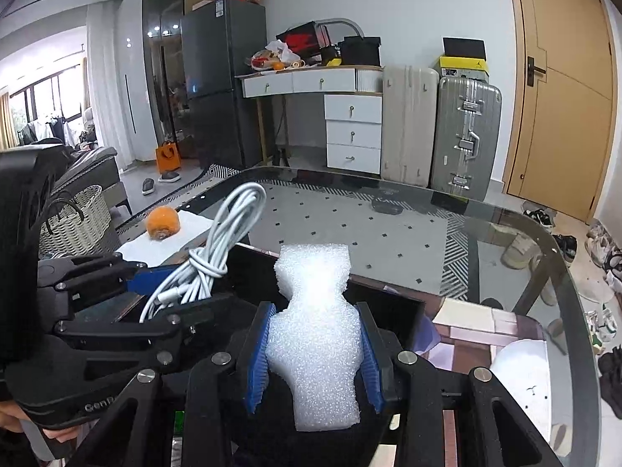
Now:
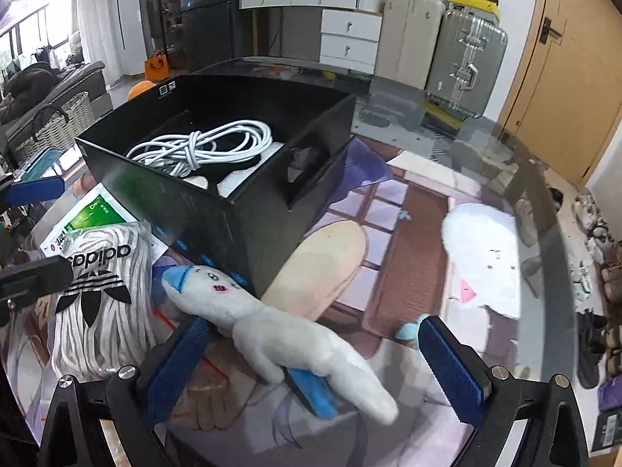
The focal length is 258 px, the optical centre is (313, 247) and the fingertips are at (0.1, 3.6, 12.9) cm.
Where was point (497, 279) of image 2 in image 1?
[532, 416]
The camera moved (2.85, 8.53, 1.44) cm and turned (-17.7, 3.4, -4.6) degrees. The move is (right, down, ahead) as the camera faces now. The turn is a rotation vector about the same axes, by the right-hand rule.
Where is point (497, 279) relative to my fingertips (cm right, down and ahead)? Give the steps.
Same point in image 1: (532, 416)
Lens distortion: too large to triangulate
Depth by eye: about 15.3 cm
Right of the camera: about 13.5 cm
Down from the camera: about 2.3 cm
Offset = (right, down, depth) - fingertips = (13.5, 2.3, 15.3) - (0.1, 3.6, 12.9) = (13.4, -1.3, 2.4) cm
Between the fingers? no
